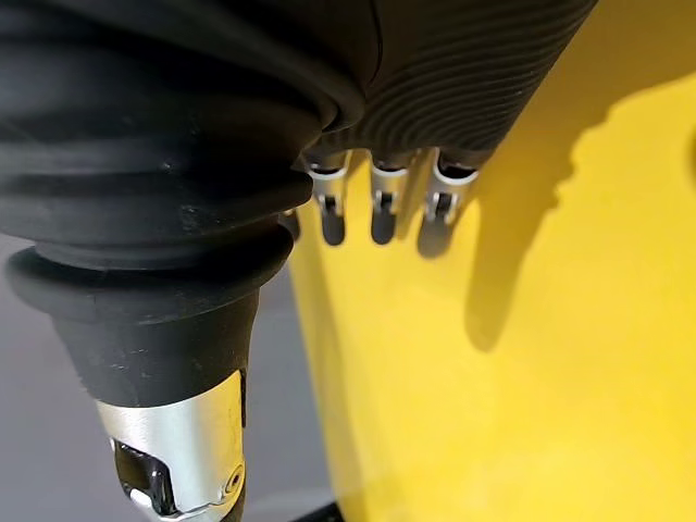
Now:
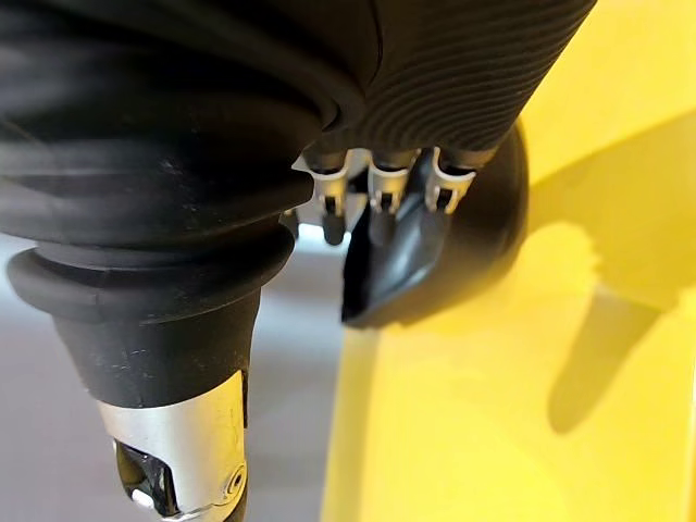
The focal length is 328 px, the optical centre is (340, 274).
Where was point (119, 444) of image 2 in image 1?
on the gripper
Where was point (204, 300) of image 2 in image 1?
on the gripper
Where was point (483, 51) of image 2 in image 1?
on the gripper
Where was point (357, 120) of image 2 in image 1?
on the gripper
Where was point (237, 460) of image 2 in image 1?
on the gripper
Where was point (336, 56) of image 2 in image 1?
on the gripper
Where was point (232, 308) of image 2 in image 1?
on the gripper
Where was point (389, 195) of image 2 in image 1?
on the gripper
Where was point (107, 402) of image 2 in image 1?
on the gripper
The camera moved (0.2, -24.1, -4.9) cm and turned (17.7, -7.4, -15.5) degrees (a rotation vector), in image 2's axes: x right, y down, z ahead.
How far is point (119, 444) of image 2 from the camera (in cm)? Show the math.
In image 1: it moves with the camera, so can't triangulate
Depth by eye ~ 7.5 cm
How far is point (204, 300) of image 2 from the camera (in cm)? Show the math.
In image 1: it moves with the camera, so can't triangulate
Depth by eye ~ 5.8 cm
